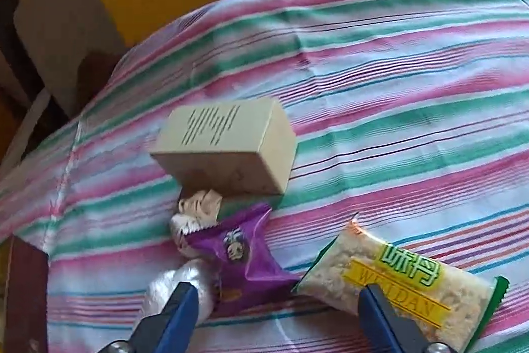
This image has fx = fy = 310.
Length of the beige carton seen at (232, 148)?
11.1 cm
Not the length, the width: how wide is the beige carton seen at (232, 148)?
7.2 cm
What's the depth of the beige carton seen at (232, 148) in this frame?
19.8 cm
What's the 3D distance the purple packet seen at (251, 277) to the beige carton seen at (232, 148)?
8.3 cm
